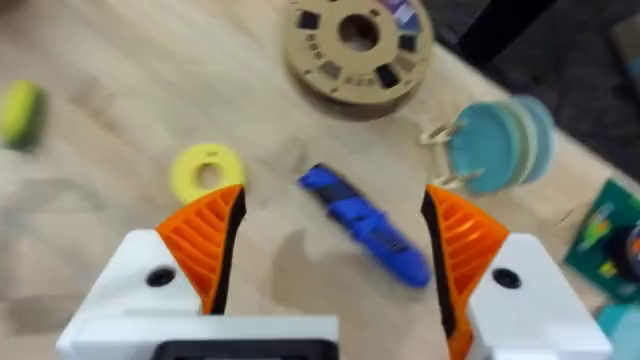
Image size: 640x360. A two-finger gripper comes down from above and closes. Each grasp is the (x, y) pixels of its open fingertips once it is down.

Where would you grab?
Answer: [[346, 244], [384, 205]]

